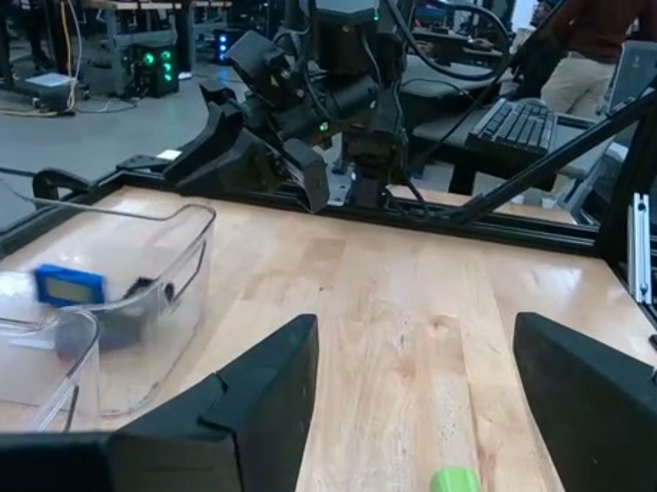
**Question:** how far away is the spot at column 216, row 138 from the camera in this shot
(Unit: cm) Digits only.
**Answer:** 41.4

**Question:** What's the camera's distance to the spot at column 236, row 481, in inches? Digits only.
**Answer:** 2.4

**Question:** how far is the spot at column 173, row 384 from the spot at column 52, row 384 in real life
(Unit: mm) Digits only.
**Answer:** 88

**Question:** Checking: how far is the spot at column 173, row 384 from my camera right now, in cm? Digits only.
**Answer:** 38.1

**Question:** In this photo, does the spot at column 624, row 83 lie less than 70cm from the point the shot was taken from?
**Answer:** no

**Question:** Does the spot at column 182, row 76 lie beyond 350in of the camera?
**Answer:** no

